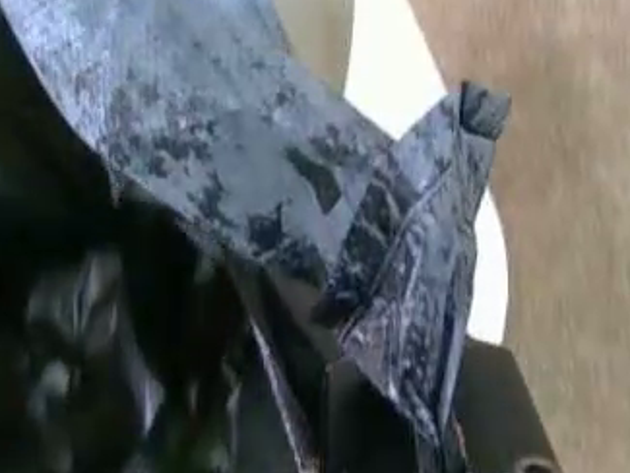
Point [522, 214] and point [489, 382]: which one is nearer to the camera?
Answer: point [489, 382]
Is point [623, 146] less than 700 mm out from the lens? (yes/no)
Answer: yes
the depth at point [555, 268] in mm?
Answer: around 412 mm
